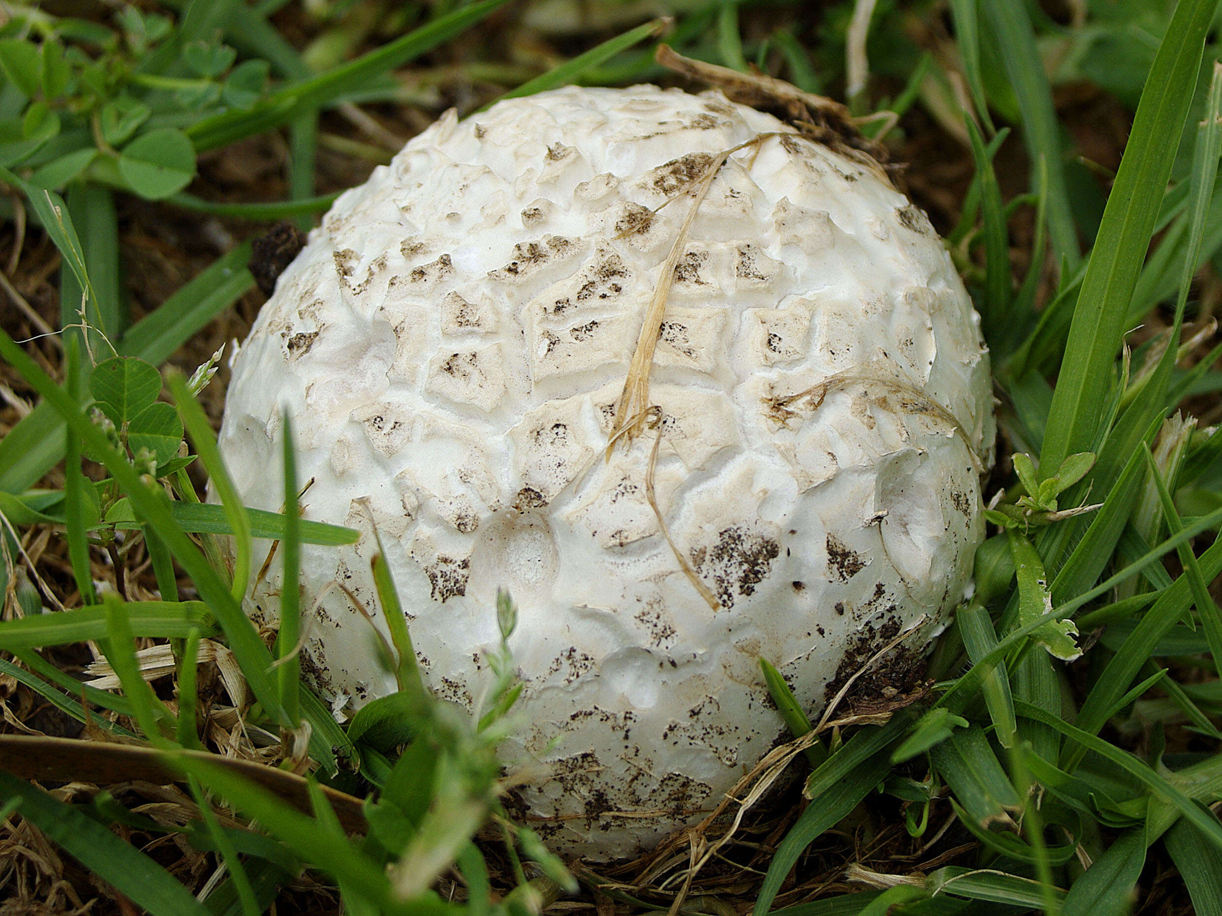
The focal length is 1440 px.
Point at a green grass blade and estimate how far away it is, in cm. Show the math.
Pixel: (289, 584)
Opposite edges: (286, 413), (291, 721)
Span in pixels = sqrt((291 - 286)^2 + (721 - 413)^2) = 308 px
True span ≈ 3.7 cm
Depth = focal length * true span / span in pixels = 1440 * 3.7 / 308 = 17.3 cm
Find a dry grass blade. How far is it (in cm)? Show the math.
Pixel: (654, 321)
Opposite edges: (608, 456), (725, 150)
Span in pixels = sqrt((725 - 608)^2 + (456 - 150)^2) = 328 px
True span ≈ 4.2 cm
Depth = focal length * true span / span in pixels = 1440 * 4.2 / 328 = 18.4 cm
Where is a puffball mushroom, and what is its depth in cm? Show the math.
Pixel: (715, 434)
Opposite edges: (263, 318), (972, 550)
Span in pixels = sqrt((972 - 263)^2 + (550 - 318)^2) = 746 px
True span ≈ 9.7 cm
Depth = focal length * true span / span in pixels = 1440 * 9.7 / 746 = 18.7 cm
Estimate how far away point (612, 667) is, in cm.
18.0
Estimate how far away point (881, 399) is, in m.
0.188
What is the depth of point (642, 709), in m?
0.181
